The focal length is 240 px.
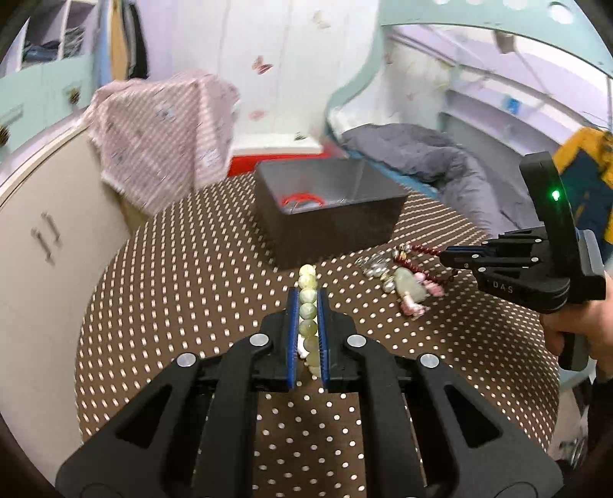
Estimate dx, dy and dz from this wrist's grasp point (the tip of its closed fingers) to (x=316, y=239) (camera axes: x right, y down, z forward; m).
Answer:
(0.008, -0.033, 0.079)

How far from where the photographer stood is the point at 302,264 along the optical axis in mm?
225

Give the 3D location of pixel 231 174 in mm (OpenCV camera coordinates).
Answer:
(-441, -359, 1280)

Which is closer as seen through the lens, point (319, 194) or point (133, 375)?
point (133, 375)

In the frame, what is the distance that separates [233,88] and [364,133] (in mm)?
834

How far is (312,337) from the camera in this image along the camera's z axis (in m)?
0.112

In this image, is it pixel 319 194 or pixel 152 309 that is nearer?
pixel 152 309

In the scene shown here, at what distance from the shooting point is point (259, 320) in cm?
17.5

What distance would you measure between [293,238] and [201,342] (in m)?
0.112

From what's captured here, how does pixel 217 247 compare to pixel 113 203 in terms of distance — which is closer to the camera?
pixel 217 247

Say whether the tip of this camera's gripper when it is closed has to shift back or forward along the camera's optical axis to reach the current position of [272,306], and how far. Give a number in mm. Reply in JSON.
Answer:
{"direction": "forward", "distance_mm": 57}

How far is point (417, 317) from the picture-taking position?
0.627 ft

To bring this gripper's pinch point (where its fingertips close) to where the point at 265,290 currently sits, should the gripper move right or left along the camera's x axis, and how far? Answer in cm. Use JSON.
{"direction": "left", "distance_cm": 3.7}

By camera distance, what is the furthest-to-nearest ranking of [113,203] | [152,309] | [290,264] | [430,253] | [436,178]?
[436,178] > [113,203] > [430,253] > [290,264] > [152,309]

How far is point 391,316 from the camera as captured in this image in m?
0.193

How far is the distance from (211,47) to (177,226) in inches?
56.38

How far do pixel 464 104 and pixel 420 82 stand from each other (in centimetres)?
43.4

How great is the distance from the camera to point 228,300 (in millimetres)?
185

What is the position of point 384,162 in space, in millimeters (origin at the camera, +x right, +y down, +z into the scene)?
(414, -405, 1188)

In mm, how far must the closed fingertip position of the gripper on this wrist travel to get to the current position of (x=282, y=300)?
69

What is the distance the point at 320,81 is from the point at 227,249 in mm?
1570

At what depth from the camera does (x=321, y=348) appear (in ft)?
0.259

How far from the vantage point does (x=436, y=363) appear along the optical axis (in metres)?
0.062

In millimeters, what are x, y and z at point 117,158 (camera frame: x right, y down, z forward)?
(-742, -310, 663)

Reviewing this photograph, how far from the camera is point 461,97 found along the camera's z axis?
1466 millimetres

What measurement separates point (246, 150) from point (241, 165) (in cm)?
9.3

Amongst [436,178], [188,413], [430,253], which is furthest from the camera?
[436,178]
